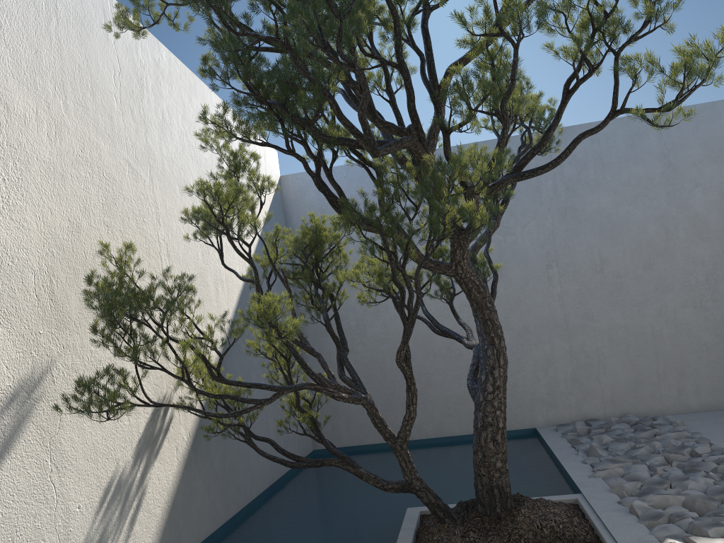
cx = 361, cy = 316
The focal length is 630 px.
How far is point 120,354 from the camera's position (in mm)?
2285

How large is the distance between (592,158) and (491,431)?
150 inches

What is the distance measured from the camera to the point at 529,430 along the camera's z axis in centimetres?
585

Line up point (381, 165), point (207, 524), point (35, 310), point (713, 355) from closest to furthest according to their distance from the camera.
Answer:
point (35, 310), point (381, 165), point (207, 524), point (713, 355)

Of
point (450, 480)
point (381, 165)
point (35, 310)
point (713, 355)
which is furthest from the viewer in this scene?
point (713, 355)

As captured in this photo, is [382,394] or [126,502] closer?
[126,502]

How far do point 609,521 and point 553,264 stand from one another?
10.6 ft

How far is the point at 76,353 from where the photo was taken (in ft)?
8.63

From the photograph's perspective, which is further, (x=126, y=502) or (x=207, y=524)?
(x=207, y=524)

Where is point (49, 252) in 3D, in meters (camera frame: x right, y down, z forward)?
(-1.27, -0.26, 2.54)

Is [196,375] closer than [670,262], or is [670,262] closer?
[196,375]

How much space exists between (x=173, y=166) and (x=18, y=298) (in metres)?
1.72

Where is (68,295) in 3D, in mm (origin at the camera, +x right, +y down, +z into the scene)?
(-1232, -88, 2624)

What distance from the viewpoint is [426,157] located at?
2250 mm

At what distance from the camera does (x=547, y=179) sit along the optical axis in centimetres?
586

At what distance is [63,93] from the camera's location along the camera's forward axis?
9.13 ft

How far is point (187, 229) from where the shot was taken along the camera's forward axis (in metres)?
3.90

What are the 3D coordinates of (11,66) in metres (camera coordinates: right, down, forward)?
(-1.38, -0.99, 2.46)

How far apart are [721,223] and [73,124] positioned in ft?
17.5

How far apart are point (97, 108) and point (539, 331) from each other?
4.23m

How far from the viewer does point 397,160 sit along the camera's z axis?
3.13 meters

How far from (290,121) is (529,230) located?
12.7ft

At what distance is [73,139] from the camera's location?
111 inches
